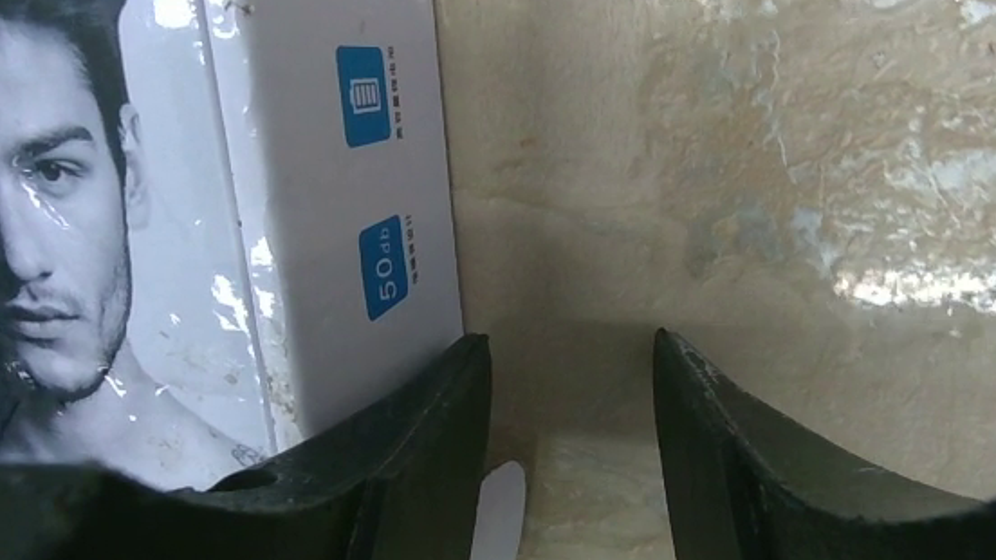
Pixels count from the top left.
The box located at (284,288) — left of the gripper or not? Reply YES or NO.
YES
